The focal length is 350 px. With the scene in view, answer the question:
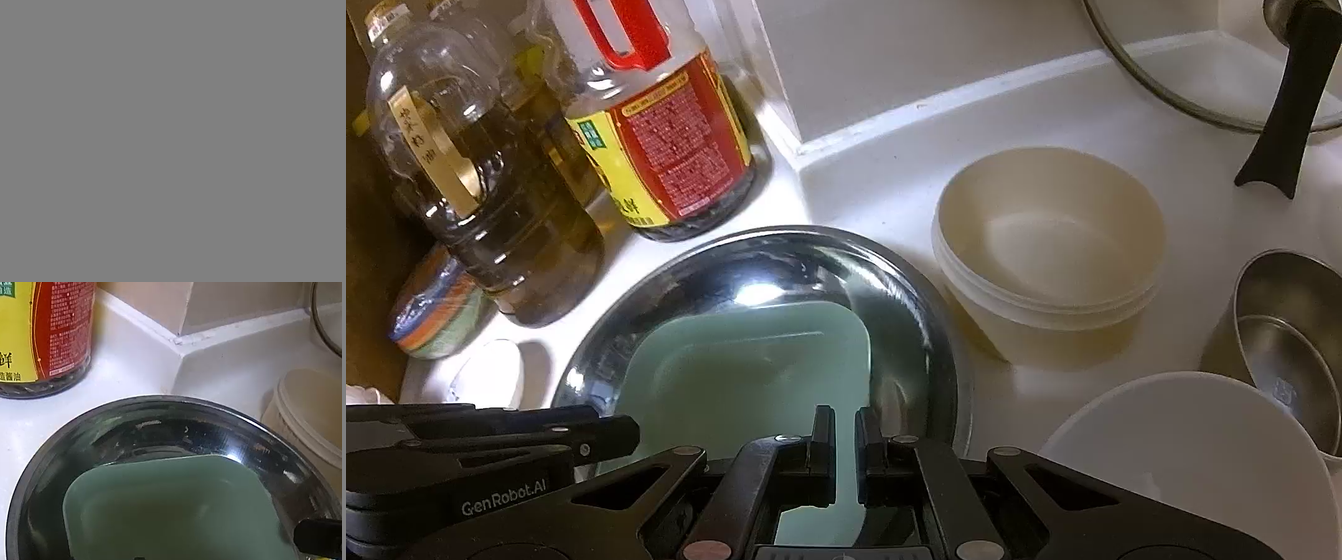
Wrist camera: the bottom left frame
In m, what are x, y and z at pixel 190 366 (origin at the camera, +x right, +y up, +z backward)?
(0.016, 0.045, -0.289)

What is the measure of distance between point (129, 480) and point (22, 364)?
0.386 feet

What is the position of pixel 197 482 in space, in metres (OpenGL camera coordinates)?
(0.018, -0.042, -0.243)

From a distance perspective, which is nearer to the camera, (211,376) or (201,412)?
(201,412)

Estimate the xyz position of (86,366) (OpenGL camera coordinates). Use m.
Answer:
(-0.073, 0.049, -0.304)

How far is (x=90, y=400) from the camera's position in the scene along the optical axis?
291 millimetres

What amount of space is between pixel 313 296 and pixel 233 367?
175 mm

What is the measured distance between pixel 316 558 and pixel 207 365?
18.4cm

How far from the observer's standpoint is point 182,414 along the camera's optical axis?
257 millimetres

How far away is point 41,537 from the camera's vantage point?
0.169 m

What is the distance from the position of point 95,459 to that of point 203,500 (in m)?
0.079

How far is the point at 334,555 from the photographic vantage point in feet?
0.566

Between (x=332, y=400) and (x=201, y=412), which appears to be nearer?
(x=201, y=412)

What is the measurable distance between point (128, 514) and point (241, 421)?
110 mm

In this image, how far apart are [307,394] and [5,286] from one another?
0.932 feet

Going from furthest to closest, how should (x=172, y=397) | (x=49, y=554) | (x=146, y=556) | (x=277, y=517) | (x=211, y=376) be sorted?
(x=211, y=376) → (x=172, y=397) → (x=277, y=517) → (x=146, y=556) → (x=49, y=554)

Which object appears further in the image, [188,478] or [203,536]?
[188,478]

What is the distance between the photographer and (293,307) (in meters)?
0.418

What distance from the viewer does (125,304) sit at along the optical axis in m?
0.307

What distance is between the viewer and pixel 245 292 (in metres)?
0.312

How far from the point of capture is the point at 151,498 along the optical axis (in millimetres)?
227

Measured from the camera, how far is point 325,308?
20.14 inches

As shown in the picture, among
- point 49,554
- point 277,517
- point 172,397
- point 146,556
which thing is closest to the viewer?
point 49,554
